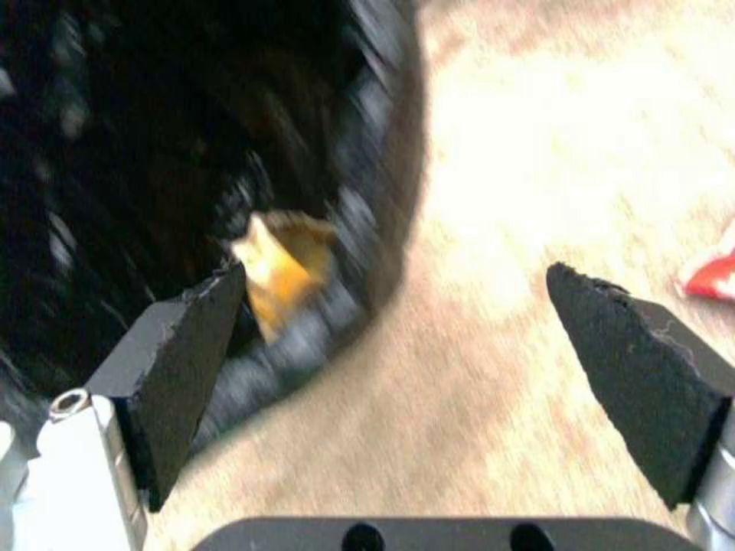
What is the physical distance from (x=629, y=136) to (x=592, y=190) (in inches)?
3.67

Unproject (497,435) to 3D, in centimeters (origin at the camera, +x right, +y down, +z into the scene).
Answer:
(12.3, 11.3, 35.4)

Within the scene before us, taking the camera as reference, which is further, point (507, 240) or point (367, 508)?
point (507, 240)

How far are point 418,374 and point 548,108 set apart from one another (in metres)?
0.387

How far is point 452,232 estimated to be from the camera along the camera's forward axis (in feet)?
1.624

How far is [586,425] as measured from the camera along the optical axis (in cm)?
33.9

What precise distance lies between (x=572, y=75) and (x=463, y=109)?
172mm

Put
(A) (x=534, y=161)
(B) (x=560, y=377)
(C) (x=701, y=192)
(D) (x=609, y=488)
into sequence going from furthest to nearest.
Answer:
(A) (x=534, y=161) > (C) (x=701, y=192) > (B) (x=560, y=377) > (D) (x=609, y=488)

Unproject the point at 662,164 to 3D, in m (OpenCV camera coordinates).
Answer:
(0.366, -0.106, 0.460)

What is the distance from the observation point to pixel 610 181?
468 mm

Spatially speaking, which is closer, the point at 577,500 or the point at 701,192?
the point at 577,500

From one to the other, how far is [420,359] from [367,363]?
6.2 cm

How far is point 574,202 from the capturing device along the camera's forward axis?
46.7 centimetres

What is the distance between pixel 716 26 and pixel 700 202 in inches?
11.61

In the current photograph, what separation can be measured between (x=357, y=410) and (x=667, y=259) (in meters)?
0.354

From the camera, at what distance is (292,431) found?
41.2 centimetres

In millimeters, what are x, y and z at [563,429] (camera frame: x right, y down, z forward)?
(180, 105, 343)

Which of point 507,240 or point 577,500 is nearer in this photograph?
point 577,500

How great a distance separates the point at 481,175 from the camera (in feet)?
1.750

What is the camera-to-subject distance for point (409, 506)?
34.4 centimetres

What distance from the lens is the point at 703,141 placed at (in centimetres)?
46.1

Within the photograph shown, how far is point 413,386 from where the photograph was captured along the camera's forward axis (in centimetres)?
40.2

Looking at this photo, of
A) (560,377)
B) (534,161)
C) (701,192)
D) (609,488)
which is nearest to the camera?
(609,488)
